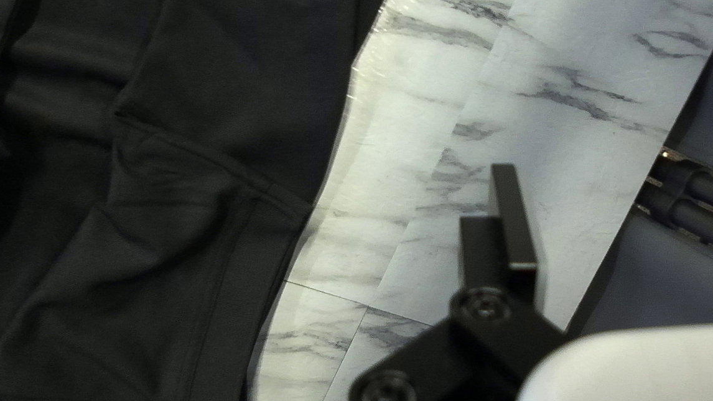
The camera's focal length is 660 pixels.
Q1. So how far is point (552, 230) from the shirt at pixel (96, 135)?
A1. 301 mm

Q2. Range to the shirt at pixel (96, 135)?
A2. 370 mm

Q3. Which one's further back, point (272, 73) or point (552, 230)?
A3. point (552, 230)

Q4. From where this photo was taken, how far away is point (74, 379)?
A4. 402 mm

Q5. What's the distance from my viewpoint to point (554, 243)?
A5. 464 mm

Q6. What's the distance to point (607, 227) from the camera position?
A6. 469 mm

Q7. Estimate how far point (272, 73) lies from point (554, 243) in the physical scene.
A7. 234 mm

